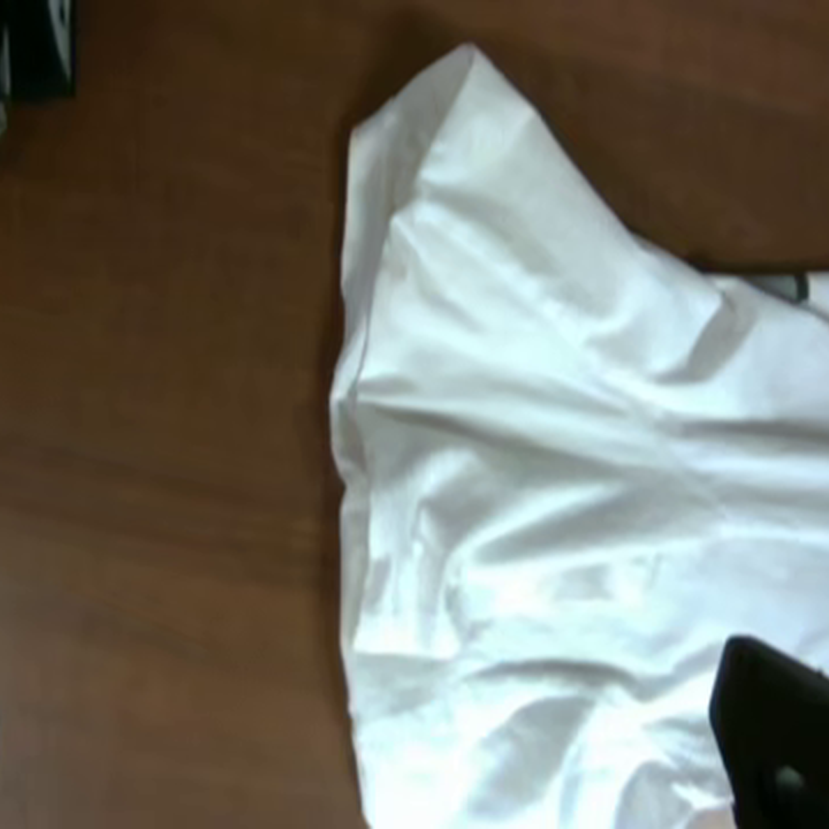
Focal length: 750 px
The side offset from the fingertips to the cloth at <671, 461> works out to 15.3 cm to the right.
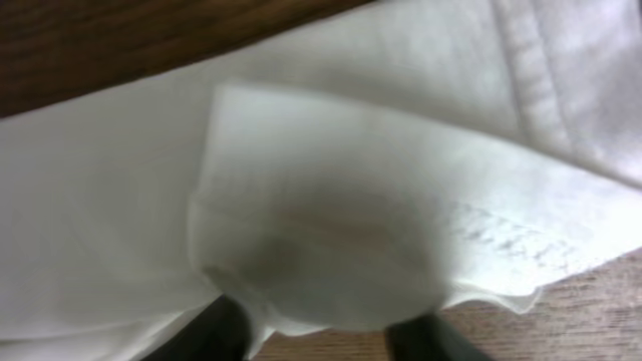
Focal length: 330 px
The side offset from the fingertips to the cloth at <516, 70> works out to 4.8 cm to the right.
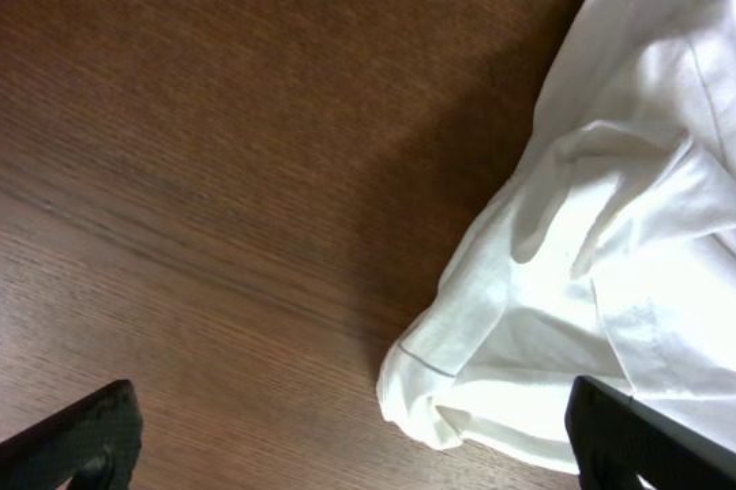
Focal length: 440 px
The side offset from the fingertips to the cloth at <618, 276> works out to 9.9 cm to the right.
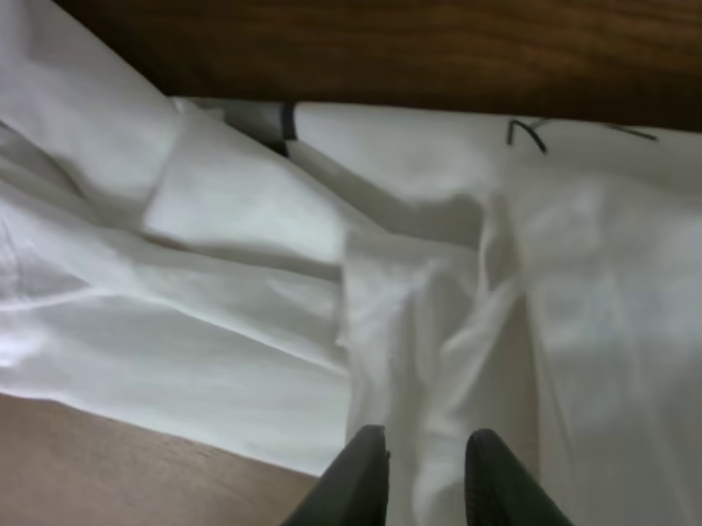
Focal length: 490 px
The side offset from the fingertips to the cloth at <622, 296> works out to 5.4 cm to the right.
